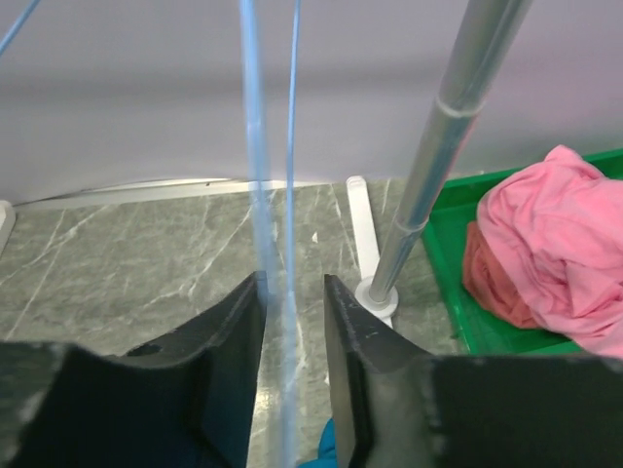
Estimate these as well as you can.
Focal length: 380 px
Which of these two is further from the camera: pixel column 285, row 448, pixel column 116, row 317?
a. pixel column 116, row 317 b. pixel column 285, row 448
a
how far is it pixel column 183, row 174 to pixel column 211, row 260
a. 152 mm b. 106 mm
a
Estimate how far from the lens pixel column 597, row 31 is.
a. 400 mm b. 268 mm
a
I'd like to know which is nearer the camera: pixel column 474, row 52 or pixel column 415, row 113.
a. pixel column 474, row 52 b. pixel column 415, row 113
a
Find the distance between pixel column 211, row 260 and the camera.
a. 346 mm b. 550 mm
b
